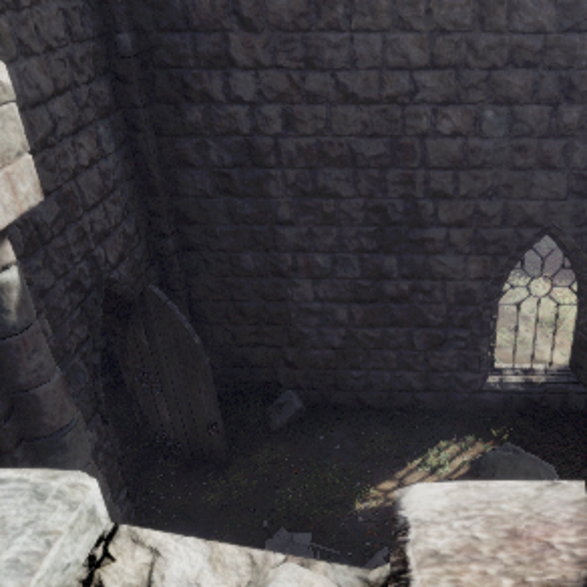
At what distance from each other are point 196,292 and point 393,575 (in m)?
10.4

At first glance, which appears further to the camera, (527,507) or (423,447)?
(423,447)

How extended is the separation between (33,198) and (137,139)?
4105 millimetres

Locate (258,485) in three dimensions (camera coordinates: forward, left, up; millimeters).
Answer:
(10908, 569, -3286)

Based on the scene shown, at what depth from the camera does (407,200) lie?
415 inches

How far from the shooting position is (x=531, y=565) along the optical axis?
6.14 ft

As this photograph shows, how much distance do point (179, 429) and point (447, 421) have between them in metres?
4.89

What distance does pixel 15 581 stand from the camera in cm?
211

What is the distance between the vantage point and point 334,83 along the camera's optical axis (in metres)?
10.0

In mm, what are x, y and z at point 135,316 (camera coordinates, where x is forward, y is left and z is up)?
(10599, 2340, -424)

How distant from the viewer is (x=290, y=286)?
11.7 metres

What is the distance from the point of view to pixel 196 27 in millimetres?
10156

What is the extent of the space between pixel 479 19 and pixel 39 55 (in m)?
5.65

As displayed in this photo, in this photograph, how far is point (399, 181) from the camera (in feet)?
34.3

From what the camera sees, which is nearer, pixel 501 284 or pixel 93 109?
pixel 93 109

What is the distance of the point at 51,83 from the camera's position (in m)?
8.84

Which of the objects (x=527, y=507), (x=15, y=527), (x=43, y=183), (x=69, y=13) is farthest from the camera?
(x=69, y=13)

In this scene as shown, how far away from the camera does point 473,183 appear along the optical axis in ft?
33.4

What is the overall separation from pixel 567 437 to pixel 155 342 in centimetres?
752

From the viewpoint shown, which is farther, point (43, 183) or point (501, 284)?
point (501, 284)

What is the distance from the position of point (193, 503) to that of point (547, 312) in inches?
377

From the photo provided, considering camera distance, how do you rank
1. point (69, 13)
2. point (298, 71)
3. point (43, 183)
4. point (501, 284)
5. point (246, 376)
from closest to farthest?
point (43, 183)
point (69, 13)
point (298, 71)
point (501, 284)
point (246, 376)

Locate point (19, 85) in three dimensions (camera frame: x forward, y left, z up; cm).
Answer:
(823, 293, 223)
